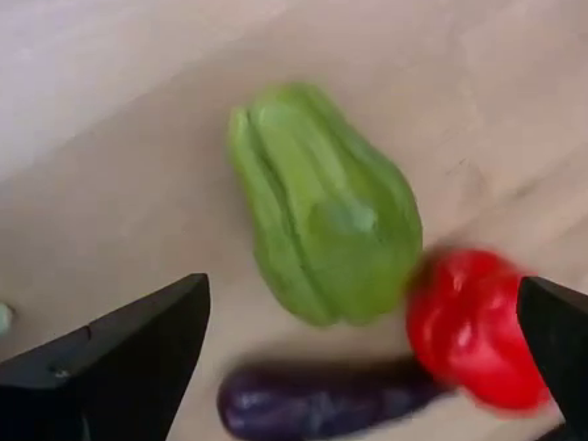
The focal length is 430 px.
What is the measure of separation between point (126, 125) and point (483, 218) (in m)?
0.191

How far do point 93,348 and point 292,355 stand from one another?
0.636 ft

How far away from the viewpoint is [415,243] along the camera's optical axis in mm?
169

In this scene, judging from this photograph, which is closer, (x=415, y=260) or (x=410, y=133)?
(x=415, y=260)

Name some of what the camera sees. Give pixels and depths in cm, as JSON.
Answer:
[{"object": "purple eggplant", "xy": [320, 398], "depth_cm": 21.7}, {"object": "red pepper", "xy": [474, 326], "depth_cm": 18.5}]

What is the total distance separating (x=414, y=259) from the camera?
17.0 centimetres

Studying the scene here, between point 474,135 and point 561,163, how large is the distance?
64 millimetres

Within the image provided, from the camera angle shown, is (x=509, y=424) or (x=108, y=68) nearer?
(x=108, y=68)

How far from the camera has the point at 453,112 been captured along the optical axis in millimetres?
205

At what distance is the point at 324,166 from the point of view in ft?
0.484

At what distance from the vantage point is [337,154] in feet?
0.488

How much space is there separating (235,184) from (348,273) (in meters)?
0.071

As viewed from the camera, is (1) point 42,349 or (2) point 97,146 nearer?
(1) point 42,349

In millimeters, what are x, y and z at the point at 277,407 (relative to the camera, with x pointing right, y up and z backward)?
(-8, -93, -212)

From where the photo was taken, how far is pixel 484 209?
0.772ft

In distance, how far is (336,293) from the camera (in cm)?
15.8

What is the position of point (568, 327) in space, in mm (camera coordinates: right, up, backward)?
(49, -19, -74)

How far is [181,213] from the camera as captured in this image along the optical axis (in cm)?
19.6
